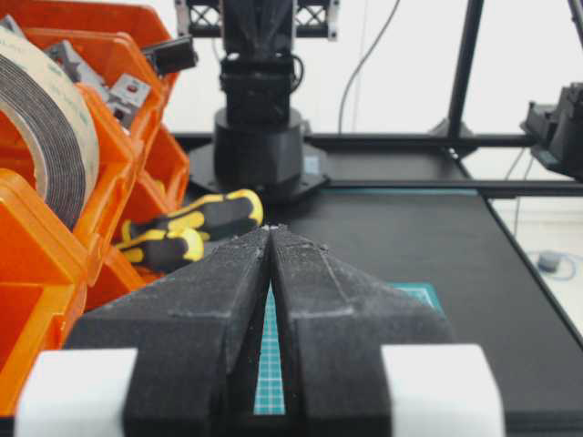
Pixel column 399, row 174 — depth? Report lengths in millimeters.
866 millimetres.
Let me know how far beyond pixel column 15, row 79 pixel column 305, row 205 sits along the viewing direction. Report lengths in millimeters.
554 millimetres.
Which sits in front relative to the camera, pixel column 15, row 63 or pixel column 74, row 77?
Pixel column 15, row 63.
